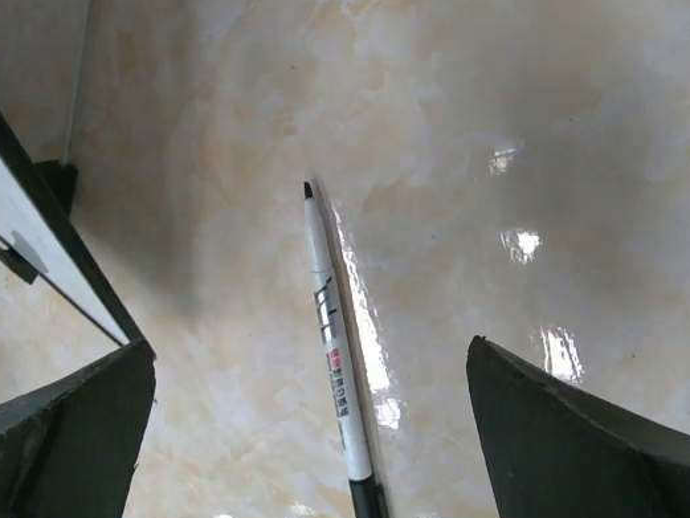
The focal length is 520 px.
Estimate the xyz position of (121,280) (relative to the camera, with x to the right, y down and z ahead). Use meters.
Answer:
(-0.125, 0.012, 0.285)

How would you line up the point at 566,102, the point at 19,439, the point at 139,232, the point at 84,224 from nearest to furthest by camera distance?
the point at 19,439, the point at 566,102, the point at 139,232, the point at 84,224

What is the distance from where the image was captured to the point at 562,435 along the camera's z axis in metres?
0.094

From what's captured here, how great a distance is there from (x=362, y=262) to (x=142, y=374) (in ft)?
0.328

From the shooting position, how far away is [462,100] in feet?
0.573

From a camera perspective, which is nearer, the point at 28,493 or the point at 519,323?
the point at 28,493

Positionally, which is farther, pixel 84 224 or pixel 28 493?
pixel 84 224

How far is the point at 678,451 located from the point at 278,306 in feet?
0.584

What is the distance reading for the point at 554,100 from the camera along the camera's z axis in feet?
0.530

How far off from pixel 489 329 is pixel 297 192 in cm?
9.3

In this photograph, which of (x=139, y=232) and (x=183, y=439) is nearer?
(x=139, y=232)

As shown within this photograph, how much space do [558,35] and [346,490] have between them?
0.664 feet

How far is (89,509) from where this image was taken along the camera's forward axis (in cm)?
10.5

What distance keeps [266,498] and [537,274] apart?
18.5cm

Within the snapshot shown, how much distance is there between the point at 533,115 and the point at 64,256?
15.8 cm

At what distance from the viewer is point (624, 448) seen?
76 mm

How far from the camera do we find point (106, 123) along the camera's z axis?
10.35 inches

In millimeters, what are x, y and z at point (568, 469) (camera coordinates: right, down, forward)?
(40, 37, 91)

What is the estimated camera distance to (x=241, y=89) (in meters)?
0.217

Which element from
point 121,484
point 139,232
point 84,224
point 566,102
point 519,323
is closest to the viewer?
point 121,484

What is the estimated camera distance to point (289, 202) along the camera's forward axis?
218mm

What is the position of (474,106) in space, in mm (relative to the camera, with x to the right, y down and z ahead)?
(42, -50, 173)

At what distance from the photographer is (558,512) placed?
9.5 cm
